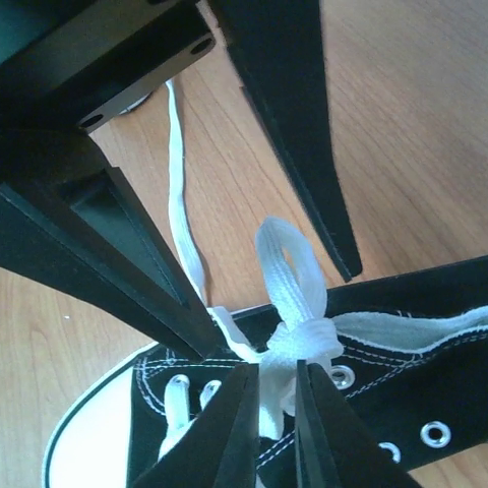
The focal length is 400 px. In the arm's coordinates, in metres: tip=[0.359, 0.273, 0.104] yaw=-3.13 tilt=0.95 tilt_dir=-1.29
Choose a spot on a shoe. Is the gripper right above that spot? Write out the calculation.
Shoe: at (465, 355)
Where the gripper would land: (285, 387)
Gap right in the image ≈ 0.045 m
Gap up in the image ≈ 0.012 m
Image right, in the arm's axes = (cos(yaw), sin(yaw)) = (cos(-3.13), sin(-3.13)) = (-1.000, -0.012)
Image up, in the arm's axes = (-sin(yaw), cos(yaw)) = (0.012, -1.000)
Move = gap right × image right + gap up × image up = 0.045 × (-1.000, -0.012) + 0.012 × (0.012, -1.000) = (-0.045, -0.013) m
Goal = tip + move = (0.359, 0.273) + (-0.045, -0.013) = (0.314, 0.260) m
Distance to move = √((-0.045)² + (-0.013)²) = 0.047 m
Lined up (within 0.02 m)? 0.047 ≥ 0.02, so no
